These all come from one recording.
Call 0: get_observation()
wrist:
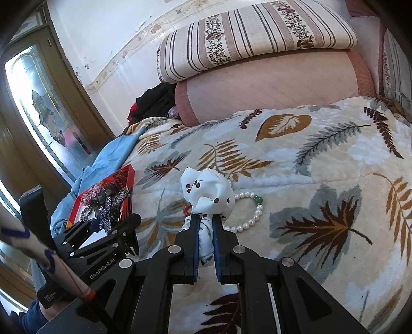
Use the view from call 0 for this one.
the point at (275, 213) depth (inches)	7.8
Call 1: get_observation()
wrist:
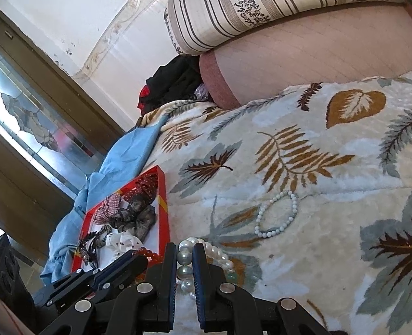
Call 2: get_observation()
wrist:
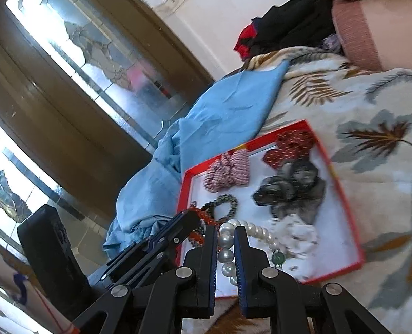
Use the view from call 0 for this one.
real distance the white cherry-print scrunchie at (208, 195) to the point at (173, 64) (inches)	21.7
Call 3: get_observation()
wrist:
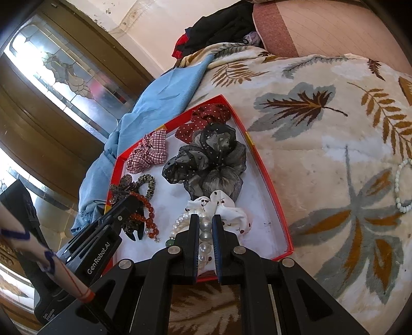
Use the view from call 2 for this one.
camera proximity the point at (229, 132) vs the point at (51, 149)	point at (229, 132)
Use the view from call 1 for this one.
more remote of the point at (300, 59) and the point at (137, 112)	point at (137, 112)
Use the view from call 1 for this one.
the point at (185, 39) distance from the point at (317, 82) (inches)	14.5
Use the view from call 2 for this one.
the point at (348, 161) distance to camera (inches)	10.0
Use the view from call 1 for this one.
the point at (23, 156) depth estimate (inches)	30.8
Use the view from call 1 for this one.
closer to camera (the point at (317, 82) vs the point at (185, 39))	point at (317, 82)
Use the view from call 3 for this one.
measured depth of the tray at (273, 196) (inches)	5.3
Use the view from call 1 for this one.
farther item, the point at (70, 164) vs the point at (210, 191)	point at (70, 164)
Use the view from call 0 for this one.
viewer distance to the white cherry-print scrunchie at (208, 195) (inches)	4.4
